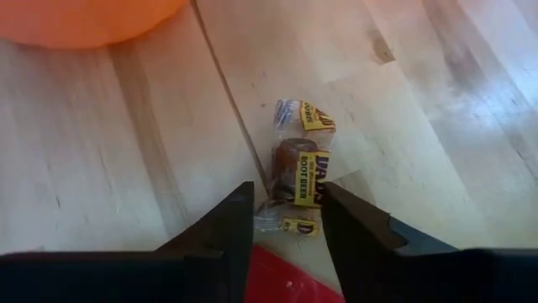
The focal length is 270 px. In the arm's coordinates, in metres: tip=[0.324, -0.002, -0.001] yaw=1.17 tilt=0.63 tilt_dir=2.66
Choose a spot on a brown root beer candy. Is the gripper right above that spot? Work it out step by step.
Brown root beer candy: pixel (296, 172)
Going straight down, the gripper lands at: (294, 197)
Gap right in the picture ≈ 0.000 m
Gap up in the picture ≈ 0.009 m
Picture right, in the arm's axes = (cos(yaw), sin(yaw)) = (cos(1.17), sin(1.17)) = (0.390, 0.921)
Picture up, in the arm's axes = (-sin(yaw), cos(yaw)) = (-0.921, 0.390)
Move = gap right * picture right + gap up * picture up = 0.000 * (0.390, 0.921) + 0.009 * (-0.921, 0.390) = (-0.008, 0.004) m
New position = tip + move = (0.324, -0.002) + (-0.008, 0.004) = (0.316, 0.002) m
Length of the move = sqrt((-0.008)^2 + 0.004^2) = 0.009 m
Lined up (within 0.02 m)? 0.009 < 0.02, so yes
